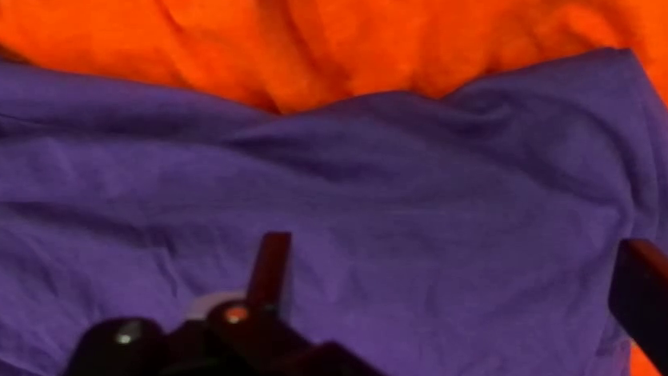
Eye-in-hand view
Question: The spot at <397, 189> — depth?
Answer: approximately 0.23 metres

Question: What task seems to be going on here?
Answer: The robot seems to be handling cloth, perhaps to fold or sort it.

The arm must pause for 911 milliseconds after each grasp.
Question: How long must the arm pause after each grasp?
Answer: 911 milliseconds

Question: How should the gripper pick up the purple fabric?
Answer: Pinch an edge gently

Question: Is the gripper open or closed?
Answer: Open

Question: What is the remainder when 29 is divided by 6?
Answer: The remainder is 5.

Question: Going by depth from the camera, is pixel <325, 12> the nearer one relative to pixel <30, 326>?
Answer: yes

